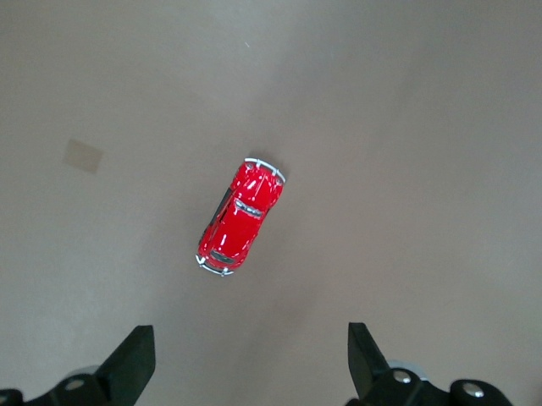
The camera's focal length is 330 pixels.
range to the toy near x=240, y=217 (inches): 11.5
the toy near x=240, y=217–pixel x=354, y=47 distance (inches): 7.5
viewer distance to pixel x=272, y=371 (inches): 14.4
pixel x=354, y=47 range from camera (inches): 12.0
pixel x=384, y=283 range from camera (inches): 14.2
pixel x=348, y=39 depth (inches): 11.9
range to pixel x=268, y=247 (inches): 13.2
